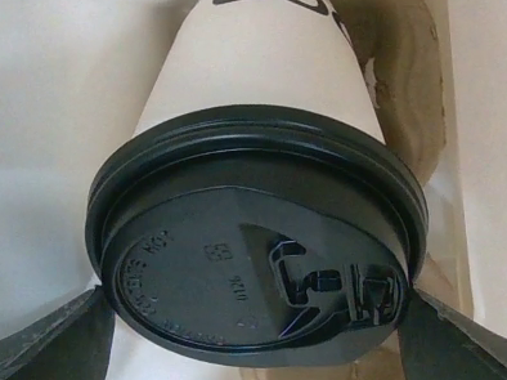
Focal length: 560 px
Question: More than 60 millimetres wide: is that true of the lid?
[A] No
[B] Yes
Answer: B

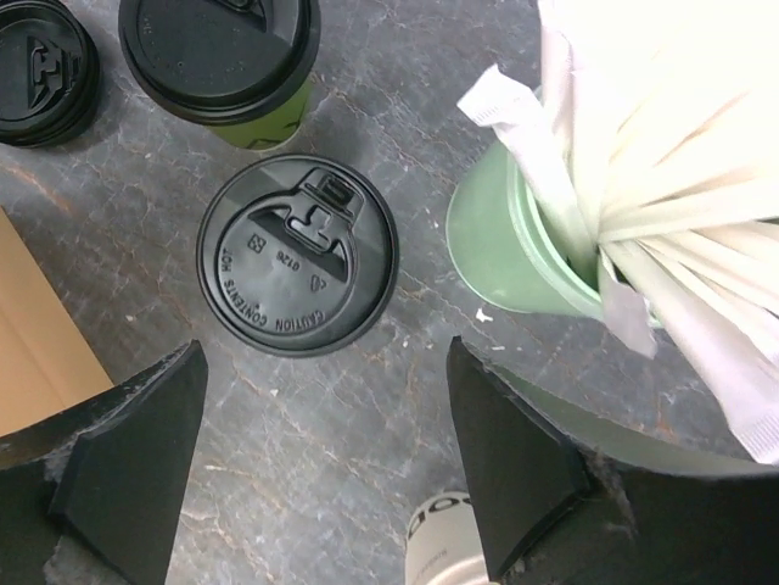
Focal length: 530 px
Question: More than 100 millimetres wide: is that true of the black lid at x=300, y=234?
[A] Yes
[B] No
Answer: B

